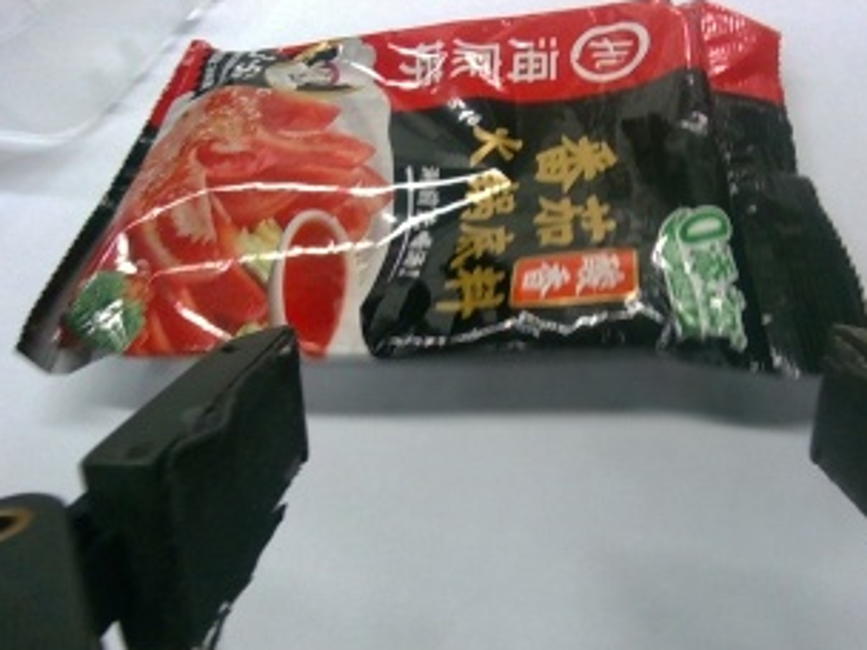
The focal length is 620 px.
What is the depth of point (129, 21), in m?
0.30
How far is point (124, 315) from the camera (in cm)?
17.9
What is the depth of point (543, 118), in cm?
20.3
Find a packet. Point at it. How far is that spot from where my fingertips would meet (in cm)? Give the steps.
Where the fingertips would meet: pixel (555, 357), depth ≈ 11.2 cm
Packet: pixel (497, 183), depth ≈ 19.4 cm
Forward = object depth - fingertip depth = 19.4 - 11.2 = 8.2 cm
Right of the fingertips ≈ -1.2 cm
Down from the fingertips ≈ -4.9 cm
Total distance = sqrt(forward^2 + right^2 + down^2) = sqrt(8.2^2 + (-1.2)^2 + (-4.9)^2) = 9.6 cm
